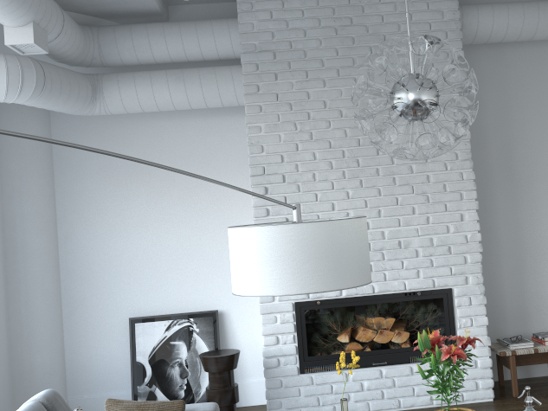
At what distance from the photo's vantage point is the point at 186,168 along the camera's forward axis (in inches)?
243

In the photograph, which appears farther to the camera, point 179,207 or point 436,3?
point 179,207

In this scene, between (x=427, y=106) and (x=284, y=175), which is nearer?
(x=427, y=106)

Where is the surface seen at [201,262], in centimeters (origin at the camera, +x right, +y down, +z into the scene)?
(-57, 45, 617)

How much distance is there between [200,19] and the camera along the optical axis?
619 cm

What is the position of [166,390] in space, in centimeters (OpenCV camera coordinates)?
(-81, 141, 603)

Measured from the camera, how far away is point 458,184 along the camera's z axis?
559cm

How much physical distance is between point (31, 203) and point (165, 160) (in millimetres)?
1048

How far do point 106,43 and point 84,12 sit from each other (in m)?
0.30

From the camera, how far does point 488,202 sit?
244 inches

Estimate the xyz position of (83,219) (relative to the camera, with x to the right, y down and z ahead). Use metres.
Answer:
(-1.49, 0.10, 6.17)

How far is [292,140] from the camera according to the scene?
5.59 m

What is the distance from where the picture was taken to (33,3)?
4402 millimetres

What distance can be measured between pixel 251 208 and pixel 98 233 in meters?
1.21

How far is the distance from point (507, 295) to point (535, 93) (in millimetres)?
1687

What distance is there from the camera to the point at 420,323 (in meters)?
5.59

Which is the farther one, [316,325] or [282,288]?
[316,325]

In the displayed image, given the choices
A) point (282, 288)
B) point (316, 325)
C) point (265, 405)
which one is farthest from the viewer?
point (265, 405)

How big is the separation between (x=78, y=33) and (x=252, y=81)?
49.1 inches

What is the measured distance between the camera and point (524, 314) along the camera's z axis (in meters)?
6.18

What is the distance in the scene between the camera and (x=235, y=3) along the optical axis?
20.3ft

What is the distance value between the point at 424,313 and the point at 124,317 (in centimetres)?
234

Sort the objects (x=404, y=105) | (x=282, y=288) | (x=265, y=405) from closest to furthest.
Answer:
(x=282, y=288), (x=404, y=105), (x=265, y=405)
